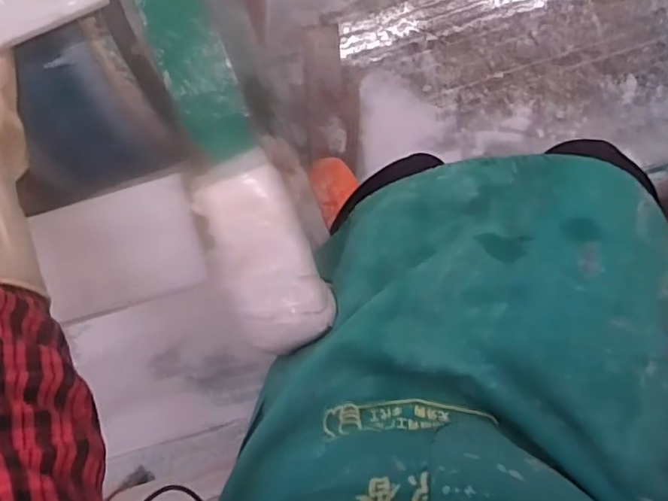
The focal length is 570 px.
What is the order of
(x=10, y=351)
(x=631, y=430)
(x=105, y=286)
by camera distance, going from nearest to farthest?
(x=10, y=351)
(x=631, y=430)
(x=105, y=286)

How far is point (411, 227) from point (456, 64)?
73.5 centimetres

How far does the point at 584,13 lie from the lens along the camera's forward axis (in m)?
1.132

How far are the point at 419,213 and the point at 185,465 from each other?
802 mm

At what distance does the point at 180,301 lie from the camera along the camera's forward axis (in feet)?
4.151

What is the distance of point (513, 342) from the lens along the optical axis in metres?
0.479

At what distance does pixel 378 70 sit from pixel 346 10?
13.9 centimetres

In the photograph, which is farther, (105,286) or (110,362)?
(110,362)

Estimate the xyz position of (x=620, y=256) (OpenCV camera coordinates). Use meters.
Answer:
(0.228, 0.005, 0.456)

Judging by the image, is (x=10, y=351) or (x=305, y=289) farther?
(x=305, y=289)

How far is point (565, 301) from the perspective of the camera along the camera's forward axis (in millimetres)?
461

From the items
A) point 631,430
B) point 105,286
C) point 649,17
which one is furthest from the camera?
point 649,17

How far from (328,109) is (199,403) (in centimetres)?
69.8

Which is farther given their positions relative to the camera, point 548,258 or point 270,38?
point 270,38

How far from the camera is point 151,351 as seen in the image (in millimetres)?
1250

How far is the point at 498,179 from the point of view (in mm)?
527

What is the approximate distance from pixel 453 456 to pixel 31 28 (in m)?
0.464

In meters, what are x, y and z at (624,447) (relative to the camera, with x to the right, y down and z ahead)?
(0.219, 0.148, 0.430)

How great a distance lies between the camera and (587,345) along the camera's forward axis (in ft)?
1.469

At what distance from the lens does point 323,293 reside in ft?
1.583

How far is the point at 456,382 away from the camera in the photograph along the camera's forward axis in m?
0.458

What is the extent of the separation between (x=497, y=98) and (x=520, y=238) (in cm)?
74.3

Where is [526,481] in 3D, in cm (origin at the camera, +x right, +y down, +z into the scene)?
(13.3, 15.9, 39.5)
